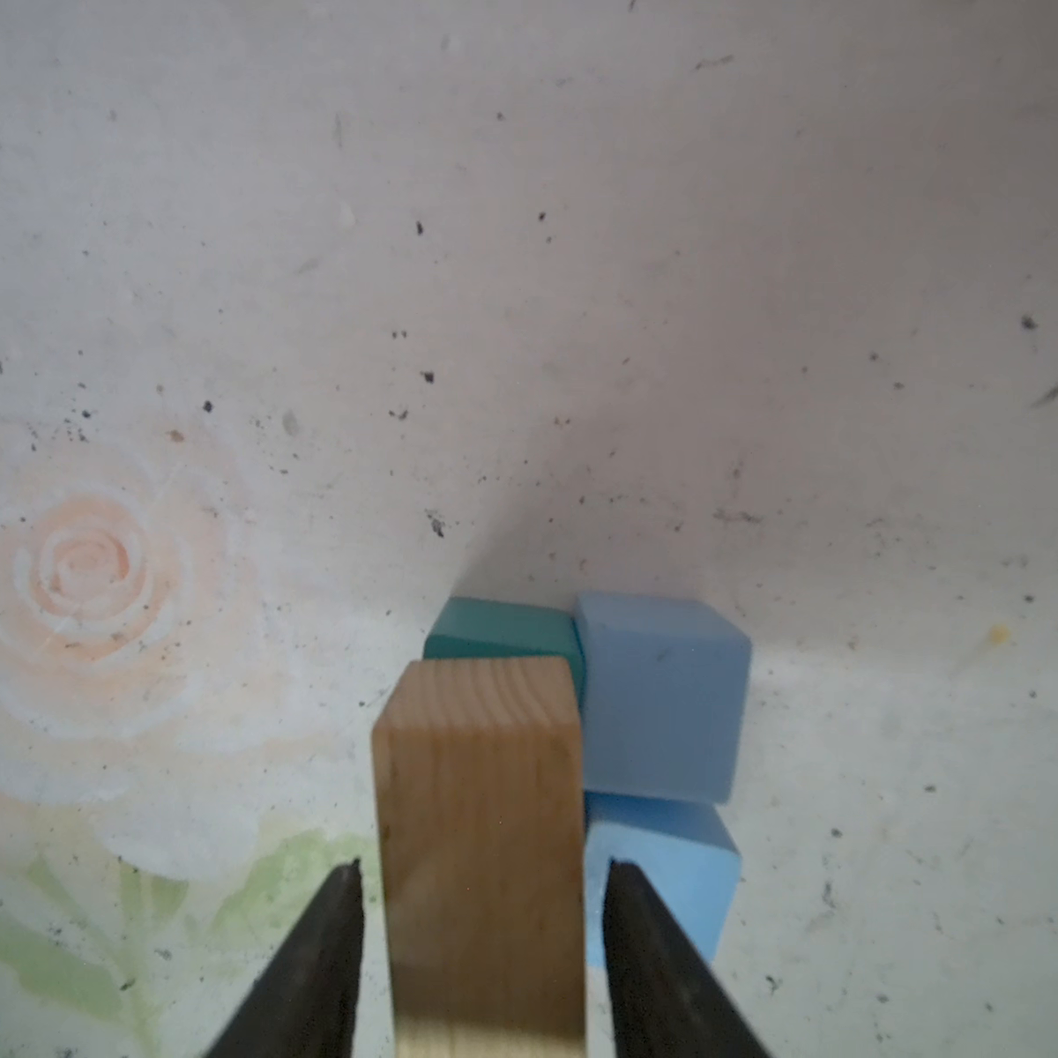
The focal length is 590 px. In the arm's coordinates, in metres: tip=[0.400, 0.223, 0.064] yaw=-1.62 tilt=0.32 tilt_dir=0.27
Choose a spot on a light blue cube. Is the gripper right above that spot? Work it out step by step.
Light blue cube: pixel (661, 835)
Where the gripper would land: (477, 896)
Gap right in the picture: about 0.033 m
Gap up in the picture: about -0.001 m
Picture right, in the arm's axes = (cos(yaw), sin(yaw)) = (cos(-1.62), sin(-1.62)) = (-0.049, -0.999)
Picture up, in the arm's axes = (-sin(yaw), cos(yaw)) = (0.999, -0.049)
Move = gap right * picture right + gap up * picture up = 0.033 * (-0.049, -0.999) + (-0.001) * (0.999, -0.049) = (-0.003, -0.033) m
Target = tip + move = (0.400, 0.223) + (-0.003, -0.033) = (0.397, 0.190) m
Distance to move = sqrt((-0.003)^2 + (-0.033)^2) = 0.033 m
Lined up (within 0.02 m)? 0.033 >= 0.02, so no
